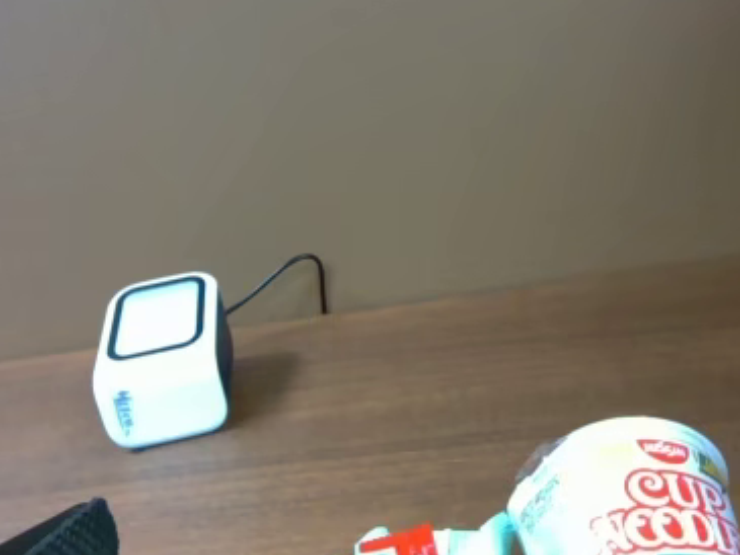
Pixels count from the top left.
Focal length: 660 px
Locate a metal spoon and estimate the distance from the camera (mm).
There isn't a metal spoon in this view.
Any cup in view? Reply YES or NO.
YES.
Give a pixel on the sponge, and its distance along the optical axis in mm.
I can't answer that: there isn't a sponge in the photo.
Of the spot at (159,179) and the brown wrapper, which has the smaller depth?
I can't spot any brown wrapper.
